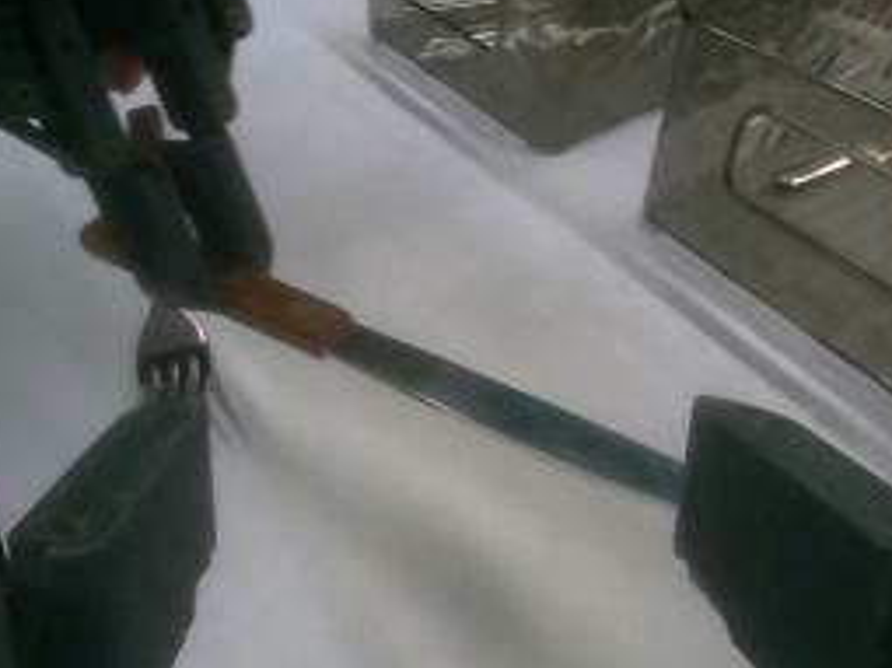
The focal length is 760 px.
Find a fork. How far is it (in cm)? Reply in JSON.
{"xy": [173, 358], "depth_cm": 25.4}
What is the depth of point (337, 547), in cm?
20.4
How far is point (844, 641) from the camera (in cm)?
7.1
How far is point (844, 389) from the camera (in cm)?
22.8
